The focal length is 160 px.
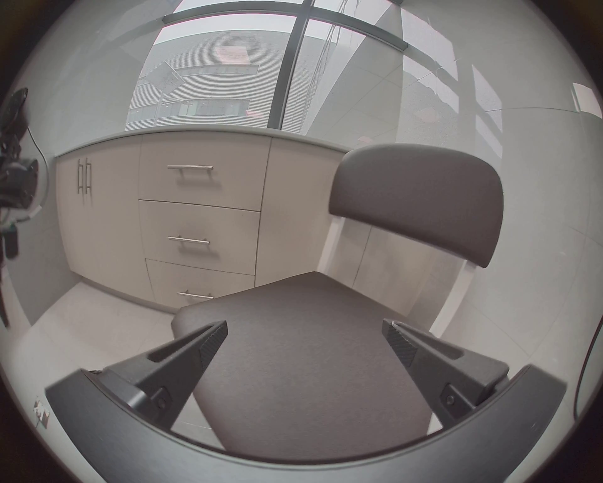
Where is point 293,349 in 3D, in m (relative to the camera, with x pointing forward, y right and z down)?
(0.191, -0.011, 0.142)

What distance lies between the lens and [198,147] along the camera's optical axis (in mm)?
383

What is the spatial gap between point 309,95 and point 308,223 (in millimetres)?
816

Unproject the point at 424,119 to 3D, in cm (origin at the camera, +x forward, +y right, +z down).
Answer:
(67.0, 71.9, -71.8)

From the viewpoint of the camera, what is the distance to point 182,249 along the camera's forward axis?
18.94 inches

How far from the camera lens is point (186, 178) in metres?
0.41

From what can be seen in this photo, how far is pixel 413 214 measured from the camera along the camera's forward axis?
282 millimetres

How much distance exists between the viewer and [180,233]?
0.46 metres

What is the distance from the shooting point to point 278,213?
19.22 inches

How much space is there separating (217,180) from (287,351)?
46.2cm

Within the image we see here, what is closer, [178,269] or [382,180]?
[382,180]

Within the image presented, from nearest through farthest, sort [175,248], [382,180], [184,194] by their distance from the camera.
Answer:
[382,180], [184,194], [175,248]

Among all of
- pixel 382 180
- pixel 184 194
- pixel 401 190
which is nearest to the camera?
pixel 401 190

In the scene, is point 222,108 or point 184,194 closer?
point 184,194

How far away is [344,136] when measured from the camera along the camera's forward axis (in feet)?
2.80

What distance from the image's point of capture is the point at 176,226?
45.3 centimetres

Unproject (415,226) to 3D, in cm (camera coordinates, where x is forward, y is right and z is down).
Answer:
(28.2, 22.4, -2.9)

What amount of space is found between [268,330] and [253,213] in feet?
1.15

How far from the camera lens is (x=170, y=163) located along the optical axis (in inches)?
15.03

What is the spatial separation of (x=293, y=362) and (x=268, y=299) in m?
0.13

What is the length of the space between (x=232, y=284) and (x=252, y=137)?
48.7 cm

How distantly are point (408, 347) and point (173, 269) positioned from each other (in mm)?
690
